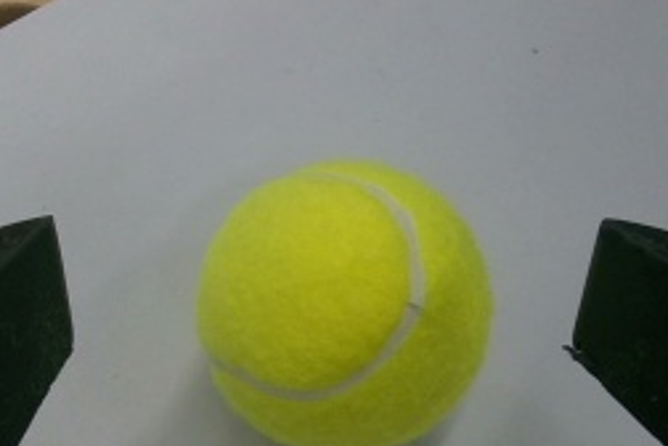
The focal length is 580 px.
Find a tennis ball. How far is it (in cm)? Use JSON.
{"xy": [345, 301], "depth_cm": 10.2}
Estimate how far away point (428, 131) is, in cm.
21.3
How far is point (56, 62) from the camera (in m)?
0.208
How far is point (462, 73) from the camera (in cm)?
23.0
